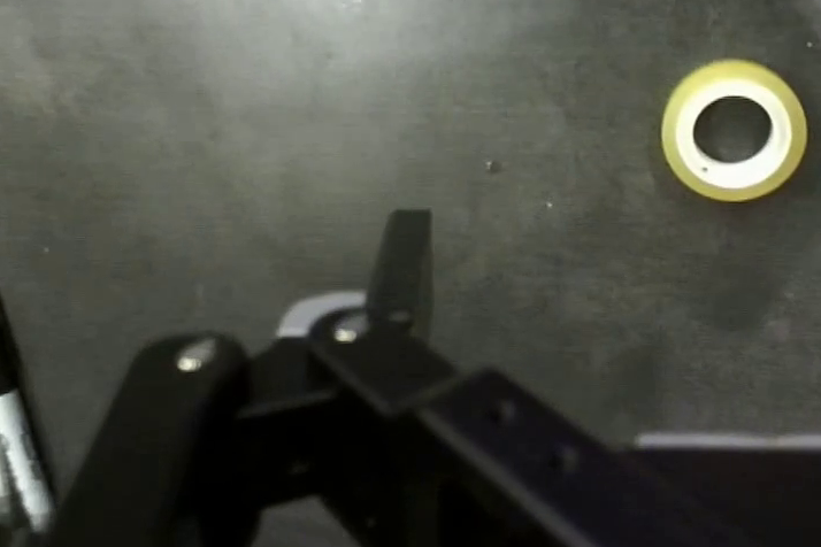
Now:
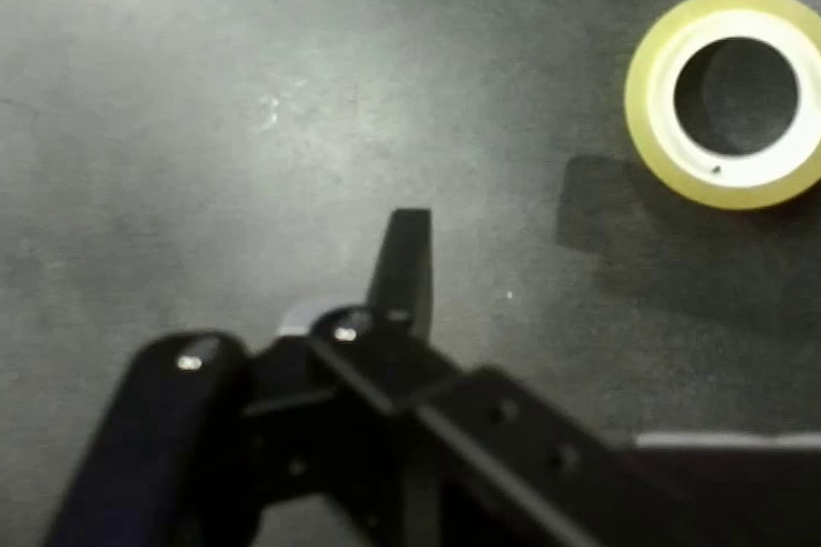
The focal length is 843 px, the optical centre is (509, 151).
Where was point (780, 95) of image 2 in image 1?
[760, 136]
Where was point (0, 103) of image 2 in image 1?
out of view
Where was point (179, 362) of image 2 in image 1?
on the gripper
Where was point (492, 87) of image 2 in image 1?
[580, 74]
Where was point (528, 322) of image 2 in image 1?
[559, 226]
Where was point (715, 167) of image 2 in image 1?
[708, 169]
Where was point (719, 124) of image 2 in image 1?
[717, 142]
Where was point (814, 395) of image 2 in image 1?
[721, 315]
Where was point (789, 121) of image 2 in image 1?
[760, 152]
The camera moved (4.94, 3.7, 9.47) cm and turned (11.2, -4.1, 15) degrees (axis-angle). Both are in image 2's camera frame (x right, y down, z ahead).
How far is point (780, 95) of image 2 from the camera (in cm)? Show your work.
Match in image 1: (760, 136)
Lens distortion: small
Without the rotation = (760, 136) rotated by (-11.2, 4.1, -15) degrees = (838, 227)
Parallax in y = 227 - 95 = 132 px
Pixels from centre = 227 - 151 = 76 px
Depth = (focal length * move down - pixels from centre * move ahead) / parallax = (843 * 3.7 - 76 * 9.47) / 132 = (3119.1 - 719.72) / 132 = 2399.38 / 132 = 18.2 cm
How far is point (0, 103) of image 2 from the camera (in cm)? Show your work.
Match in image 1: out of view, so can't triangulate
Estimated depth: about 23.4 cm
